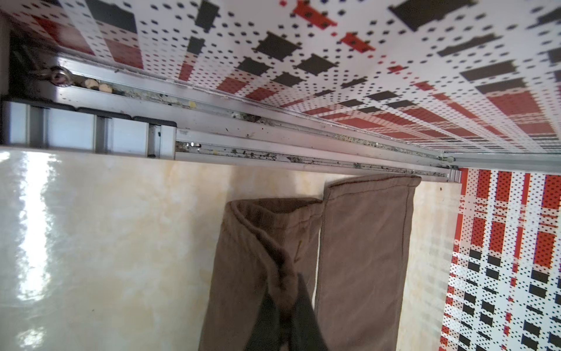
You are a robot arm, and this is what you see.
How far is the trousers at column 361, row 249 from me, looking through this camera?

0.28 m

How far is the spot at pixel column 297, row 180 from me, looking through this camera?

0.21 m

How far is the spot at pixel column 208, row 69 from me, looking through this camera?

0.16 m

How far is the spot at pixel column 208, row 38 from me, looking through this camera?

0.11 m

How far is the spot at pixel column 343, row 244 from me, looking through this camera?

0.26 m

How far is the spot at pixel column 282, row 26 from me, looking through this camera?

0.10 m

